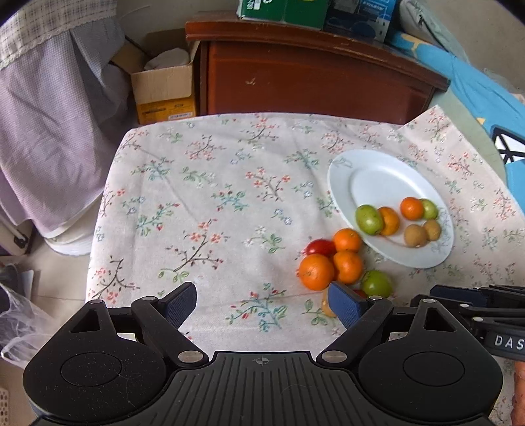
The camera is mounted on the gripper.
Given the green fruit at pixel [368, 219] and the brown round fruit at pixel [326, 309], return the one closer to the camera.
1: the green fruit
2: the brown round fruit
2
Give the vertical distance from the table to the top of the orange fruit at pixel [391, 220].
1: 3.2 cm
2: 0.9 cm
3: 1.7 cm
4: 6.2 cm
1
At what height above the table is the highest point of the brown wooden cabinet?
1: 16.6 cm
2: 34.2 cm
1
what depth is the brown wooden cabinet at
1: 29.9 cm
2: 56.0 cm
1
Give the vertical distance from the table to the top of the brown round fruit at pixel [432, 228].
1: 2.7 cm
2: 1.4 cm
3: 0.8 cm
1
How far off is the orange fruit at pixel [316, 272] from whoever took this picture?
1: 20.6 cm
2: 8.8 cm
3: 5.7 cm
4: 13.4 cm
1
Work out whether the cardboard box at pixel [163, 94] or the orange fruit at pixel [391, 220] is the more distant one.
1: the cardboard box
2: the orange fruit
1
